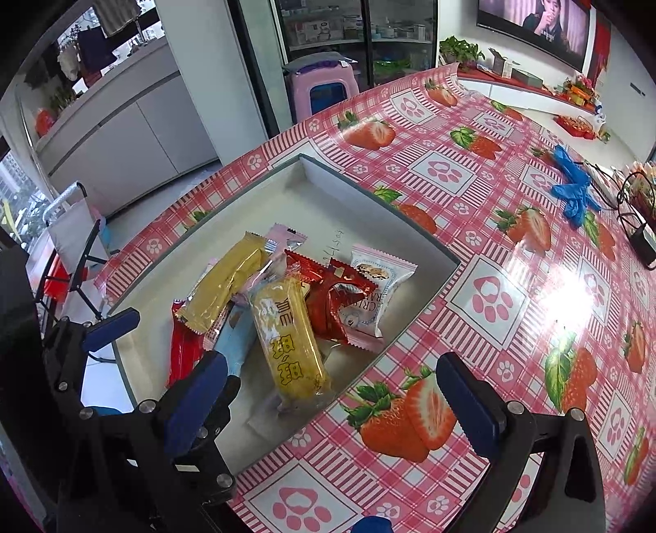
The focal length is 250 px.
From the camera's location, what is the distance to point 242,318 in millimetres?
191

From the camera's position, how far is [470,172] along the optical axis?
27.3cm

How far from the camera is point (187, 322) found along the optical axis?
0.542 ft

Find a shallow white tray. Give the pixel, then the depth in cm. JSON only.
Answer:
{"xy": [295, 193], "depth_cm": 27.2}

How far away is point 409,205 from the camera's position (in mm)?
252

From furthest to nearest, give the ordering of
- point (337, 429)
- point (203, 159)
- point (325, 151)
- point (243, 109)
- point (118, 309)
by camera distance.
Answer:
point (203, 159), point (243, 109), point (325, 151), point (118, 309), point (337, 429)

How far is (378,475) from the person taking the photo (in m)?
0.144

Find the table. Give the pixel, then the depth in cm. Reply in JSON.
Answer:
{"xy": [492, 304], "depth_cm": 19.4}

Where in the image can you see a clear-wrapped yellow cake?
[291, 340]

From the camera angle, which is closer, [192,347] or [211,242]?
[192,347]

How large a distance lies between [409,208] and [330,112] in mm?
167

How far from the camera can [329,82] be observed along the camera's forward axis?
855mm

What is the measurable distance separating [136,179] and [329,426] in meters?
1.574

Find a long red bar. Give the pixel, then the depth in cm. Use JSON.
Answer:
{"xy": [183, 353], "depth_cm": 17.4}

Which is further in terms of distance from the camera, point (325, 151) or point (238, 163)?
point (325, 151)

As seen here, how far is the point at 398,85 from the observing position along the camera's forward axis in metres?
0.315

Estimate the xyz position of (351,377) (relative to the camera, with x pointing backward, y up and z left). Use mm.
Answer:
(-181, -73, -16)

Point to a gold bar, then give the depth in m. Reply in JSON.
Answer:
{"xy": [226, 287], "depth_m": 0.176}

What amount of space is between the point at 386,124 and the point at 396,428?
38.8 cm

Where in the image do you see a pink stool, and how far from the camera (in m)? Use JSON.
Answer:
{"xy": [324, 88], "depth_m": 0.917}

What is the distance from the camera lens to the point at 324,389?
0.151 m

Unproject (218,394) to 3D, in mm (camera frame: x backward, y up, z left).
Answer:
(-93, -49, 48)

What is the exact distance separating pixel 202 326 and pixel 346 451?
0.457 ft
